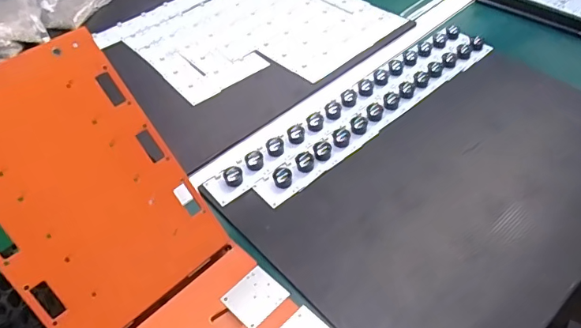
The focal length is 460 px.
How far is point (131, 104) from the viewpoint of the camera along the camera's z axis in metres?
0.414

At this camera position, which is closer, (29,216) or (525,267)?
(29,216)

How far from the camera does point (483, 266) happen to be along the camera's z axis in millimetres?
445

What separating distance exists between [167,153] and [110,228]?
8.1cm

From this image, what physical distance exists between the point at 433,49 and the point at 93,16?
58.2 centimetres

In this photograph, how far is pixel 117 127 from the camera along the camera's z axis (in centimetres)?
40.6

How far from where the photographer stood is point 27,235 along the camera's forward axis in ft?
1.209

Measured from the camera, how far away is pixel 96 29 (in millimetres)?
775

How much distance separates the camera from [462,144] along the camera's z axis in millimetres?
568

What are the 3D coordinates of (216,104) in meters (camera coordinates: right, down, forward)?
(-0.103, -0.083, 0.646)

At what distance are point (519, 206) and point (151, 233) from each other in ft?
1.248

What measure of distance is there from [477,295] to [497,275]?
32mm

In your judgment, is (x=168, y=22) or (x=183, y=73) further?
(x=168, y=22)

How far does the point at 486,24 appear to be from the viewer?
800 millimetres

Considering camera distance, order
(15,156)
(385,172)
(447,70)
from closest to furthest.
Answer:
(15,156) < (385,172) < (447,70)

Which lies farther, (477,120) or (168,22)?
(168,22)

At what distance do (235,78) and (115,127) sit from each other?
300mm

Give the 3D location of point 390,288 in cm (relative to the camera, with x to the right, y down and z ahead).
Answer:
(9.7, 12.0, 44.5)

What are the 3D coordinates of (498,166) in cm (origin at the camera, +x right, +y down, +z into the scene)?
(24.6, 0.3, 53.6)

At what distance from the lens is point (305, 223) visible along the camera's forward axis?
50.4cm

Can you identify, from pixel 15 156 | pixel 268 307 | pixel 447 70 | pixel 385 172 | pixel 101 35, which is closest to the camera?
pixel 15 156

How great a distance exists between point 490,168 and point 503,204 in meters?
0.053

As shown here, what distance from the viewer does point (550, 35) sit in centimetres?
71.9
